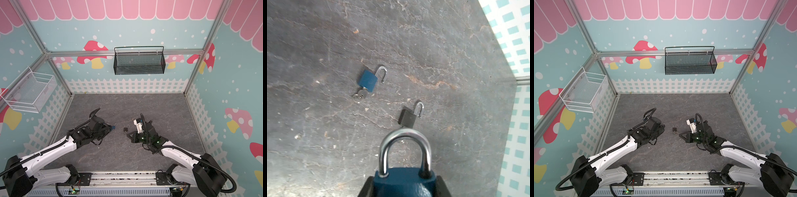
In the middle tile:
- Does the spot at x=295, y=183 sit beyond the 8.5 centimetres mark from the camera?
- yes
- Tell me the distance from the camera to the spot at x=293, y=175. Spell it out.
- eighteen centimetres
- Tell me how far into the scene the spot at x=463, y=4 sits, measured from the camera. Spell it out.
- thirty-nine centimetres
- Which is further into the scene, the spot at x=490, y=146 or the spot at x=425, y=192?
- the spot at x=490, y=146
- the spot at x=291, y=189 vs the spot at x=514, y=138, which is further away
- the spot at x=514, y=138
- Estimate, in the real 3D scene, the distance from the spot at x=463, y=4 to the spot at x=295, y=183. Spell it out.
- fifty centimetres
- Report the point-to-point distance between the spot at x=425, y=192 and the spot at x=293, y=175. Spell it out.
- eighteen centimetres
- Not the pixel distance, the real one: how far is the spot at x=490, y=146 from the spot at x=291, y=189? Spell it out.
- fifty-eight centimetres
